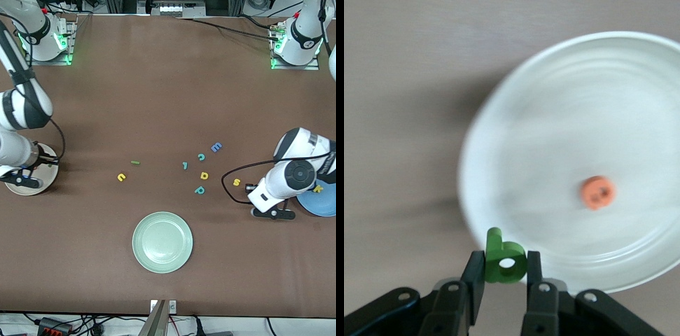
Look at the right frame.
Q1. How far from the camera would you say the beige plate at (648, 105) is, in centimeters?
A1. Estimated at 19.0 centimeters.

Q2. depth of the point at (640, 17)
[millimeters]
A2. About 173 millimeters.

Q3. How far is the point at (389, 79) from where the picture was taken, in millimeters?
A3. I'd say 187 millimeters.

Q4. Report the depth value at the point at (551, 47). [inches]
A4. About 7.1 inches.

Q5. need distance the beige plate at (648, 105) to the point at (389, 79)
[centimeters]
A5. 18.3 centimeters

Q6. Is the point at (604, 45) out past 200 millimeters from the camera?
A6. No.

